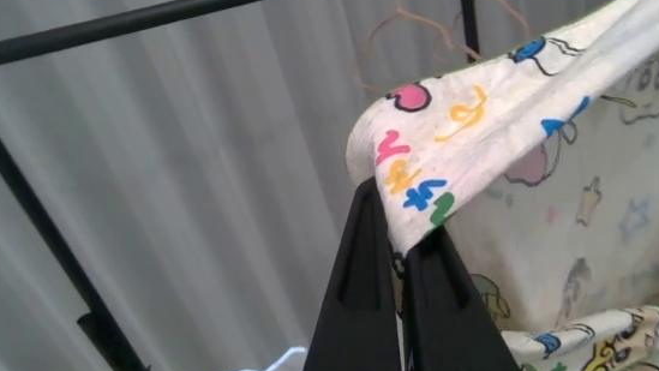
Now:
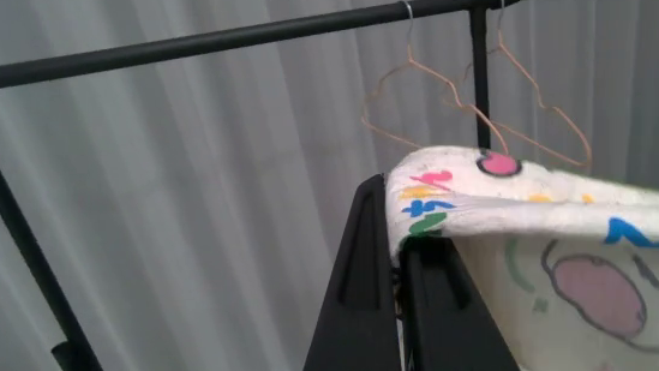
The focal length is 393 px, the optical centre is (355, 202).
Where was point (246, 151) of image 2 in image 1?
[242, 125]
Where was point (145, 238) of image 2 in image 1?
[152, 219]
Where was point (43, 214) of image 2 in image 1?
[49, 203]
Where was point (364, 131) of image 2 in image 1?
[358, 95]
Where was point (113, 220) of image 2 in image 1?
[118, 204]
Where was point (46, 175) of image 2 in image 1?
[47, 165]
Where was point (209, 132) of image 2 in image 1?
[204, 109]
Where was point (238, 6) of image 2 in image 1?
out of view
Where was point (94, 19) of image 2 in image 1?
[75, 1]
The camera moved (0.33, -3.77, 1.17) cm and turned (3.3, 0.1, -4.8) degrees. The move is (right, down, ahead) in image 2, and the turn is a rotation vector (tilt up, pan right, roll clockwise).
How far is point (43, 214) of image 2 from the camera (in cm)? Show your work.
Match in image 1: (49, 203)
Lens distortion: small
Without the rotation = (49, 203) rotated by (-3.3, -0.1, 4.8) degrees = (48, 200)
Parallax in y = 200 - 214 = -14 px
Pixels from centre = 200 - 202 = -2 px
Depth = (focal length × move down - pixels from centre × move ahead) / parallax = (393 × (-3.77) - (-2) × 1.17) / (-14) = (-1481.61 - (-2.34)) / (-14) = -1479.27 / (-14) = 105.7 cm
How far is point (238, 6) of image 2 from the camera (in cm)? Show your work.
Match in image 1: out of view, so can't triangulate
Depth by eye ≈ 101.6 cm
